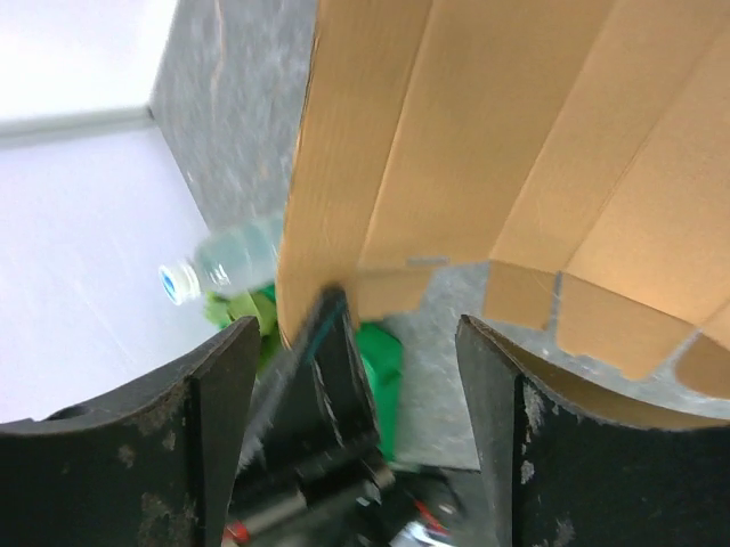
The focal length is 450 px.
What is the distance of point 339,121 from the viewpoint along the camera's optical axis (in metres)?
0.180

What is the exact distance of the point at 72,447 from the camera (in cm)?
5.5

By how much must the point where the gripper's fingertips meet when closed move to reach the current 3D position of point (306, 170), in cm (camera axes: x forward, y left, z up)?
(3.8, 2.2, 6.2)

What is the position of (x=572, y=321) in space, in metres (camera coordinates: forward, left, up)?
(0.330, -0.155, -0.035)

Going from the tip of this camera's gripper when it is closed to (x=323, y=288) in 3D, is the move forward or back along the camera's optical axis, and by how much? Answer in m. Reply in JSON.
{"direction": "forward", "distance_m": 0.085}

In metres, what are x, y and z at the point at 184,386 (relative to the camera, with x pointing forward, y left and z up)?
(0.091, 0.037, -0.023)

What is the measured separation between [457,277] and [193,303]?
567 millimetres

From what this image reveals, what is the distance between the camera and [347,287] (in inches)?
9.57

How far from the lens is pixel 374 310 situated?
26.6cm

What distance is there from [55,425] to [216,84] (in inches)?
24.96

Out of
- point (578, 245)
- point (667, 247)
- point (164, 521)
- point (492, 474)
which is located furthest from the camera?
point (578, 245)

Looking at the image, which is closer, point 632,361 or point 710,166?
point 710,166

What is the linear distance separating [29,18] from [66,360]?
18.91 inches

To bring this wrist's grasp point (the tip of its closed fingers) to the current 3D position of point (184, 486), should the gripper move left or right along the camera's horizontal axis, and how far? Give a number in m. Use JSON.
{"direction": "left", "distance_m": 0.034}

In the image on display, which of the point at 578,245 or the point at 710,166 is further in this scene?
the point at 578,245

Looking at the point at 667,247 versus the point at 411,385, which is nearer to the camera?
the point at 667,247

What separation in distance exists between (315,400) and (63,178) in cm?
75.8

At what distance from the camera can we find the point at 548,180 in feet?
0.879

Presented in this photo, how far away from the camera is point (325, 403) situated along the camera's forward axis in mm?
232

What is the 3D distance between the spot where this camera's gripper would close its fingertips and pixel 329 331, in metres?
0.085

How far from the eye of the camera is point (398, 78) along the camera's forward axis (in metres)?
0.180

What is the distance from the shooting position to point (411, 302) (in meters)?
0.283

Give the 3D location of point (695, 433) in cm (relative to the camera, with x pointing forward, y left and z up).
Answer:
(4.6, -3.4, -1.7)

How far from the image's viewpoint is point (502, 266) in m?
0.323

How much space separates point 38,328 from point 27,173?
0.262 m

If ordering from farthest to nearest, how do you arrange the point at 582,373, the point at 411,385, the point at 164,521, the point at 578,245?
the point at 411,385
the point at 582,373
the point at 578,245
the point at 164,521

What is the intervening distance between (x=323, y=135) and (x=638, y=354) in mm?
265
